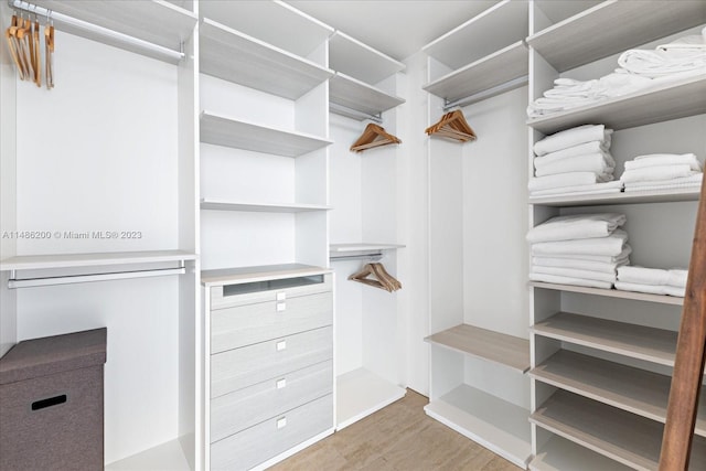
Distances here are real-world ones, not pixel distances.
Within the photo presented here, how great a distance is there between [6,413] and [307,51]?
225cm

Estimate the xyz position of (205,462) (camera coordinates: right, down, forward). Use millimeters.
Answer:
(-700, 1080, 1501)

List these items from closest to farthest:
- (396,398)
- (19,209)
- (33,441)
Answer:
(33,441)
(19,209)
(396,398)

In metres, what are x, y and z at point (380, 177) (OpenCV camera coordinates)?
(0.22, -0.48, 2.59)

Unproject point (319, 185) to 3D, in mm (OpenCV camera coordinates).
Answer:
(-219, -323, 2055)

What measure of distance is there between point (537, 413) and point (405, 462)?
0.75 m

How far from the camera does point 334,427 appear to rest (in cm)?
196

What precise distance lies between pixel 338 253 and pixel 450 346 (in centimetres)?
101

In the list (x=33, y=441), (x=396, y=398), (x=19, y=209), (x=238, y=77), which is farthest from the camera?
(x=396, y=398)

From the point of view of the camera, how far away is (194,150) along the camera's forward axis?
1514 millimetres

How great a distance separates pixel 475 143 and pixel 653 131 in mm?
994

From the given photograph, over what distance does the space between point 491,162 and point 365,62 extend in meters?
1.16

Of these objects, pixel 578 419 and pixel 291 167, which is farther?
pixel 291 167

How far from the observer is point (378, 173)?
8.52 ft

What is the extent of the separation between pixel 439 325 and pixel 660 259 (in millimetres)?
1251

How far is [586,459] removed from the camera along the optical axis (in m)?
1.62

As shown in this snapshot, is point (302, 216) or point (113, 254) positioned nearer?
point (113, 254)

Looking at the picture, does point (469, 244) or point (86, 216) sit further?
point (469, 244)

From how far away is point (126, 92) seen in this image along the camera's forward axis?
1.66 meters

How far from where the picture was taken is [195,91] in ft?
4.97

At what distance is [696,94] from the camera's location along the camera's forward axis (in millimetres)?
1260

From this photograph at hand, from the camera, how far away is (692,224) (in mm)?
1479

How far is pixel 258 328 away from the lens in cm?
167
